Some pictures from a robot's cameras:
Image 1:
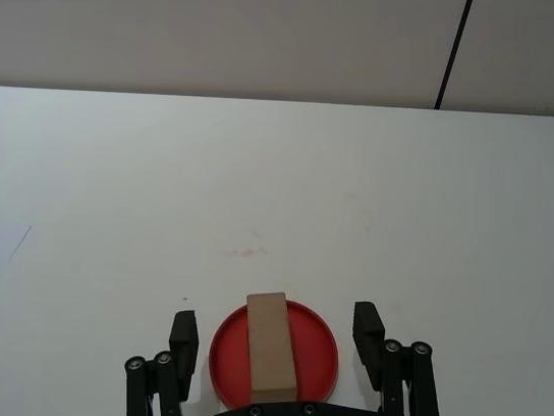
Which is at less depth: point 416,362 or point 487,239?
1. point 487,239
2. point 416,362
2. point 416,362
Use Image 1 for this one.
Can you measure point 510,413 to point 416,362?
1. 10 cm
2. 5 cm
1. 10 cm
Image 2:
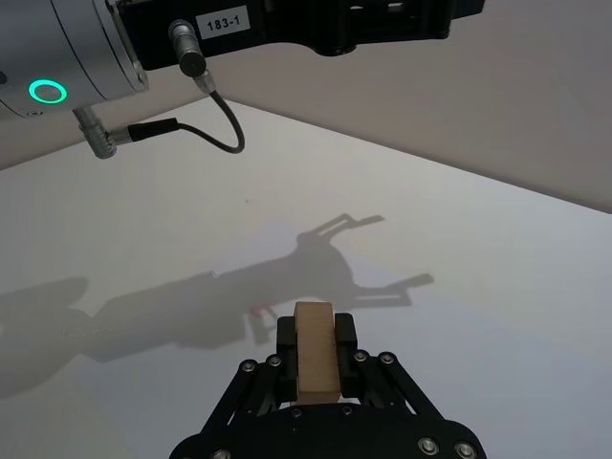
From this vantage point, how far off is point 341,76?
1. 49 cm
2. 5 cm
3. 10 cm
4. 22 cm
1. 49 cm
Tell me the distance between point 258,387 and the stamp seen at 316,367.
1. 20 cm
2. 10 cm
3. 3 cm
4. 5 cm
3. 3 cm
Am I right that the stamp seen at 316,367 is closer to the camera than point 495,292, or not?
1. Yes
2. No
1. Yes
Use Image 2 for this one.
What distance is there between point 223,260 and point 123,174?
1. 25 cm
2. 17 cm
1. 25 cm
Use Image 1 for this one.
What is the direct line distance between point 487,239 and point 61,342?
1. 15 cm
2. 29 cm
2. 29 cm
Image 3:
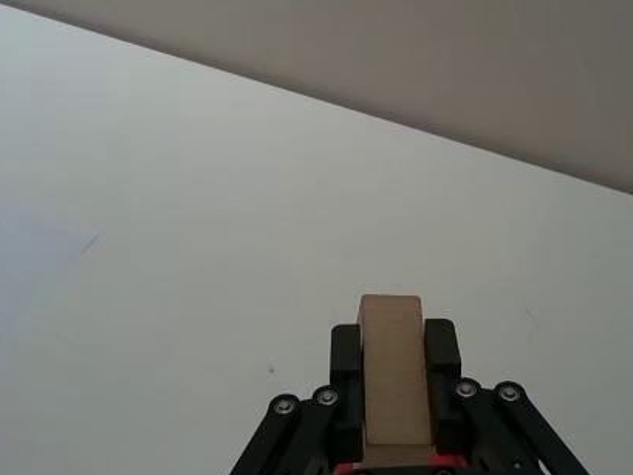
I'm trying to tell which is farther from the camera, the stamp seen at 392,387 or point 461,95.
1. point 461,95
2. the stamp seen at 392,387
1. point 461,95
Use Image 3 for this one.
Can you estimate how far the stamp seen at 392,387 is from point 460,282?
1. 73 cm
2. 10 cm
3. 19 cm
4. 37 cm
3. 19 cm
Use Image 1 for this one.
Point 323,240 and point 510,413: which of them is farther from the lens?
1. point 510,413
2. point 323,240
2. point 323,240
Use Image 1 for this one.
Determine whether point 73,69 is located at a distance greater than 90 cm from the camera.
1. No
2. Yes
1. No
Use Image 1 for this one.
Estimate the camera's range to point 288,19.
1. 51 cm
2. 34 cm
2. 34 cm
